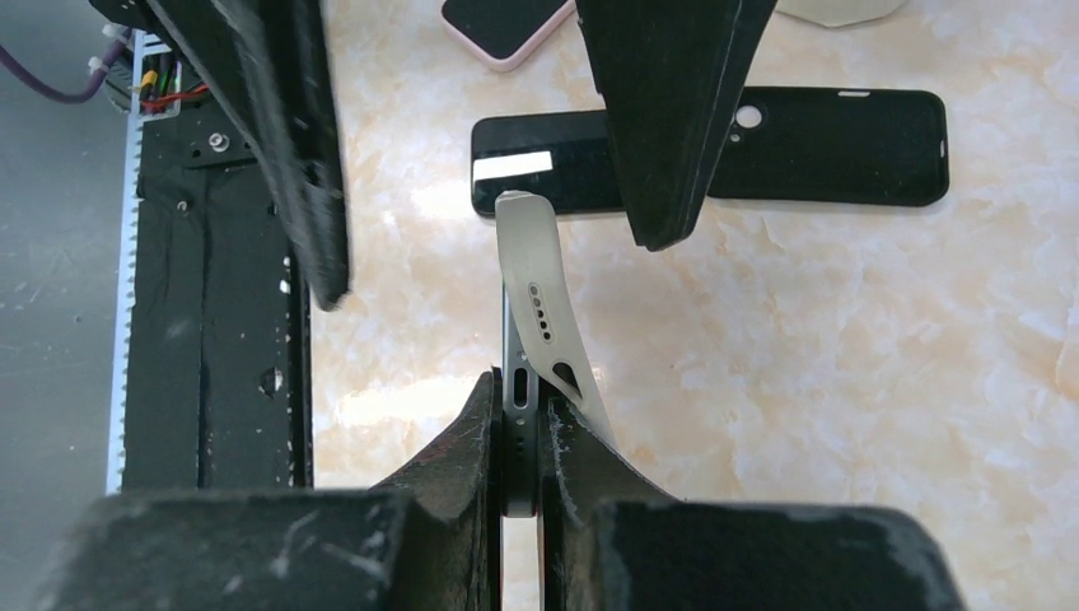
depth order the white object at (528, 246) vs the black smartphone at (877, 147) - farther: The black smartphone.
